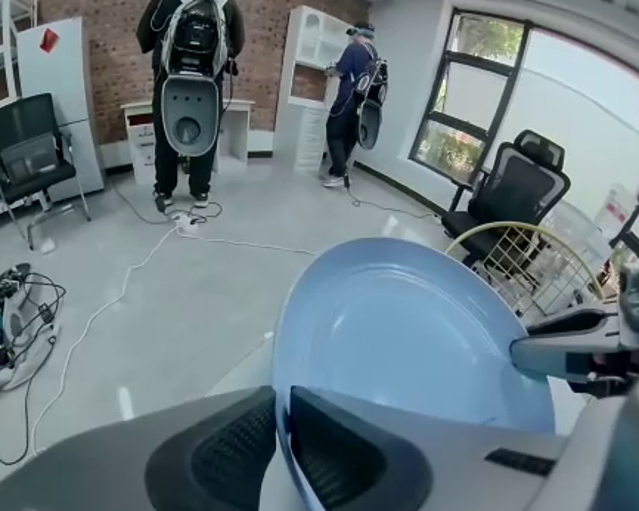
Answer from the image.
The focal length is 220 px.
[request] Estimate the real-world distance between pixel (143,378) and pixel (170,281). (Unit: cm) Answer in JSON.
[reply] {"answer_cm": 49}
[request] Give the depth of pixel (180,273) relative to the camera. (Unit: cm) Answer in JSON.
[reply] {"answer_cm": 97}
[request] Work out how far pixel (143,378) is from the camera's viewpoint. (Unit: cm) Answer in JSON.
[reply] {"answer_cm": 55}
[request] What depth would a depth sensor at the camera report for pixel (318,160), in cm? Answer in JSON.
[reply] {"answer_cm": 264}
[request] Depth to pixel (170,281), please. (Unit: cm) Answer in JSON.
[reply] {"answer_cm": 91}
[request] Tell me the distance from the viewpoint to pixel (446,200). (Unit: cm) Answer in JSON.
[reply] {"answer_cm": 260}
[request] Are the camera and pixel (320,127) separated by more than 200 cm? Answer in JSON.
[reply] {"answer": true}
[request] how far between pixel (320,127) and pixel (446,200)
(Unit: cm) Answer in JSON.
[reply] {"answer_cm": 169}
